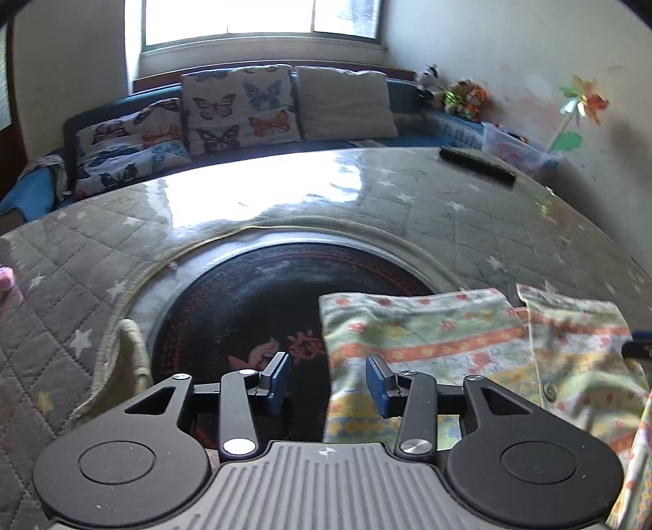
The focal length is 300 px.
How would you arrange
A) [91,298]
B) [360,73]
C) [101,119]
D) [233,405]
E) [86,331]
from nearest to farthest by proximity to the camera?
[233,405] → [86,331] → [91,298] → [101,119] → [360,73]

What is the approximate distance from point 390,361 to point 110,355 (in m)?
0.19

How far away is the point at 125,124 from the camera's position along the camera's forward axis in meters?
1.09

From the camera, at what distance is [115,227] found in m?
0.28

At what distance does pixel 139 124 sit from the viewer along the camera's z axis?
1.12m

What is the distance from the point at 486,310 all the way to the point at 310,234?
172mm

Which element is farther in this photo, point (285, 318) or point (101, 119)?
point (101, 119)

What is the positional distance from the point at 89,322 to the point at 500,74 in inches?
82.80

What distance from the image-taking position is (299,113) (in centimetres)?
147.0

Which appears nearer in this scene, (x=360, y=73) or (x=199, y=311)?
(x=199, y=311)

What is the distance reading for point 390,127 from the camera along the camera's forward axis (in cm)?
162.2

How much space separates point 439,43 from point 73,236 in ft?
7.89

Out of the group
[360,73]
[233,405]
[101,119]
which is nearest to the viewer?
[233,405]

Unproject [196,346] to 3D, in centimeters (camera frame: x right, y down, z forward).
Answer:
(-8.8, 4.0, 18.5)

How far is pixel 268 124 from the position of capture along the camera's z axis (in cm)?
138.4

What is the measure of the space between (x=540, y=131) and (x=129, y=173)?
208.6 centimetres

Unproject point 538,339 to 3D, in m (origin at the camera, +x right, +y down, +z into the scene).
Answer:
(0.164, 0.042, 0.194)

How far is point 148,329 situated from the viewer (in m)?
0.19

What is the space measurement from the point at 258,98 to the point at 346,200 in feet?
4.44

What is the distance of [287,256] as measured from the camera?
259mm

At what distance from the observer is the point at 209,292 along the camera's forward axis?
8.73 inches

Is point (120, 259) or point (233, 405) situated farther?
point (120, 259)

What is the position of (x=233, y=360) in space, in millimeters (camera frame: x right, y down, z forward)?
(-60, 46, 181)
